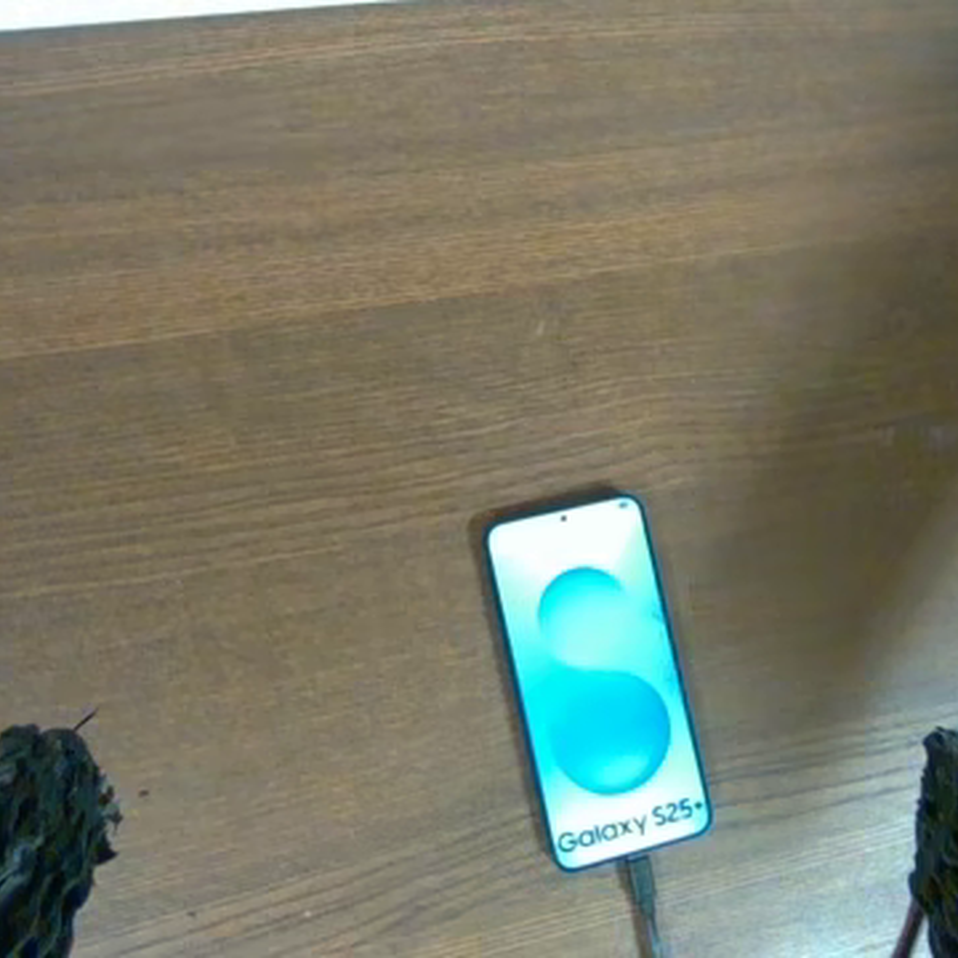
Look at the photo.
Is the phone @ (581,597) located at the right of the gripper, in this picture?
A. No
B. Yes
B. Yes
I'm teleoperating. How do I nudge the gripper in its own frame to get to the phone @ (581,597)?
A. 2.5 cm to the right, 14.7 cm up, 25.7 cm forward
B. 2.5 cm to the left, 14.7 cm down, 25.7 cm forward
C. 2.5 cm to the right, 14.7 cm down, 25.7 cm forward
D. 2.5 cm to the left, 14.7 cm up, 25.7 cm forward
C. 2.5 cm to the right, 14.7 cm down, 25.7 cm forward
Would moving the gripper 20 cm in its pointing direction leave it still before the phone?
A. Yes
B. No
A. Yes
